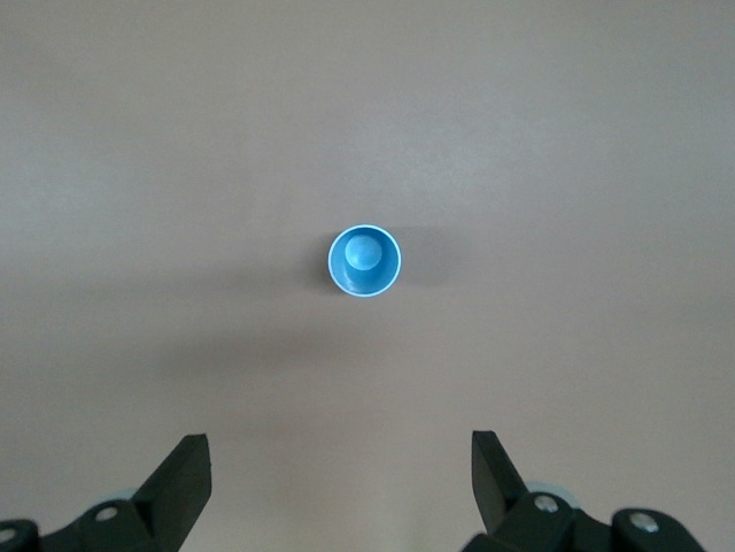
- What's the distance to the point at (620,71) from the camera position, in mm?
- 543 millimetres.
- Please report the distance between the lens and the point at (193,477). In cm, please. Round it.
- 14 centimetres.
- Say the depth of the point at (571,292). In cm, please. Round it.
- 59 centimetres.
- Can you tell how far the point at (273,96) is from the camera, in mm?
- 545 millimetres.
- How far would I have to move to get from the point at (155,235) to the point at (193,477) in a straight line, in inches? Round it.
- 20 inches.
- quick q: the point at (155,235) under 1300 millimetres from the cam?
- Yes.
